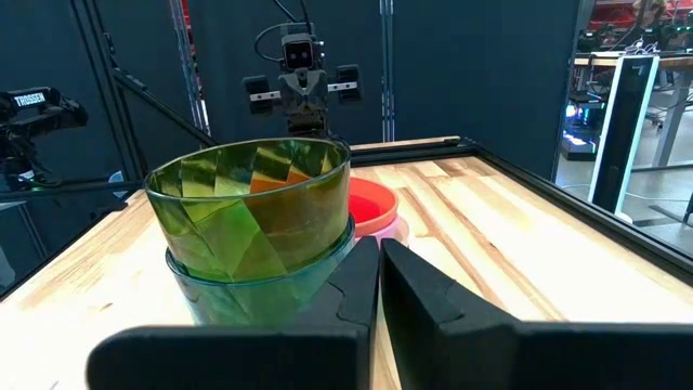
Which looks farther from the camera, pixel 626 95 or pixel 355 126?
pixel 626 95

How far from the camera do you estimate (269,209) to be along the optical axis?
126 mm

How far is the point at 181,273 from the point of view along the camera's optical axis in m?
0.14

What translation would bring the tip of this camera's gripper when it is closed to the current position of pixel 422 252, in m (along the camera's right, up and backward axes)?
(0.084, -0.053, -0.324)

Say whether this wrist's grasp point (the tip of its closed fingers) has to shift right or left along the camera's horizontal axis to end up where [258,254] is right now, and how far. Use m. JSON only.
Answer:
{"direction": "left", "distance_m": 0.043}

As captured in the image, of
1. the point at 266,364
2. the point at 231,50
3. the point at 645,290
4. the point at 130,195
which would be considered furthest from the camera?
the point at 231,50

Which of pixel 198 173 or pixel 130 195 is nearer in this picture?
pixel 198 173

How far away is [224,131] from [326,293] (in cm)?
156.9

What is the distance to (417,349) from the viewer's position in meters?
0.07

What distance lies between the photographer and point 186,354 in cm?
3.4

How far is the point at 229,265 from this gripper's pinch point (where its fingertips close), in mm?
58

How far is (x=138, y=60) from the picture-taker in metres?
1.41

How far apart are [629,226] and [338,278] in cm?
48.9

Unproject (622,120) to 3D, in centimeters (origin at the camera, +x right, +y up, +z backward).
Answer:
(145.6, 39.0, -183.4)

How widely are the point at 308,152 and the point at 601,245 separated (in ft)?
1.33

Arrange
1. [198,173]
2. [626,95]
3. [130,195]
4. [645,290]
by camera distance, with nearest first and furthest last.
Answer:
[198,173], [645,290], [130,195], [626,95]

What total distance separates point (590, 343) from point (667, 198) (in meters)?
3.30

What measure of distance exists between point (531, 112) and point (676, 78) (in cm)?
247.4

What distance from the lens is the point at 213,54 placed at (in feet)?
4.59

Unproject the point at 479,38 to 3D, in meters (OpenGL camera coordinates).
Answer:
(0.531, 0.621, -1.390)

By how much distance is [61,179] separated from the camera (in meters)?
0.78

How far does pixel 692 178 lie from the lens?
2.63 metres

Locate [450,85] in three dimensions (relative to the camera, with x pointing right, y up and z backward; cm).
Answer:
(43.8, 45.7, -146.1)

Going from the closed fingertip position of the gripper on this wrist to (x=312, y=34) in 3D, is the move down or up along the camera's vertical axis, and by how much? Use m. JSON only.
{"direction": "up", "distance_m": 0.282}

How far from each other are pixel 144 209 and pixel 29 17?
1.17 m

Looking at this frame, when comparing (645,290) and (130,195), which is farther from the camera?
(130,195)

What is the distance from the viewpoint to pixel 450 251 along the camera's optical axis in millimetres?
431
